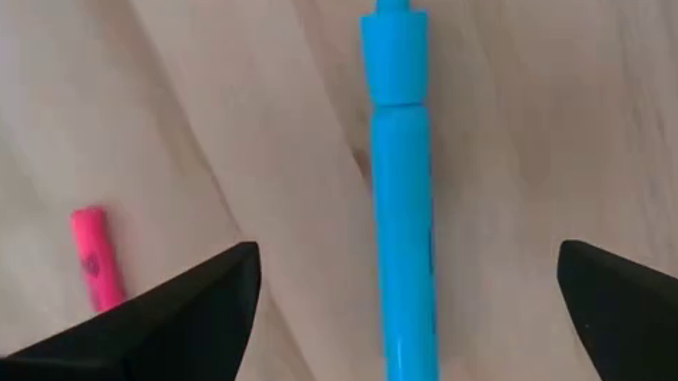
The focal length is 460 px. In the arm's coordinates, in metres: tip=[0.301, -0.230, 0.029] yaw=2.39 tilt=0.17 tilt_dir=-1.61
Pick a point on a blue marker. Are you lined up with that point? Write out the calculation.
Blue marker: at (399, 196)
Where the gripper would land: (418, 230)
Error right in the picture ≈ -0.005 m
Error up in the picture ≈ 0.010 m
Picture right, in the arm's axes = (cos(yaw), sin(yaw)) = (cos(2.39), sin(2.39)) = (-0.731, 0.683)
Picture up, in the arm's axes = (-sin(yaw), cos(yaw)) = (-0.683, -0.731)
Move = error right · picture right + error up · picture up = -0.005 · (-0.731, 0.683) + 0.010 · (-0.683, -0.731) = (-0.003, -0.011) m
Goal = tip + move = (0.301, -0.230) + (-0.003, -0.011) = (0.298, -0.241) m
Distance to move = √((-0.003)² + (-0.011)²) = 0.011 m
Lined up (within 0.02 m)? 0.011 < 0.02, so yes
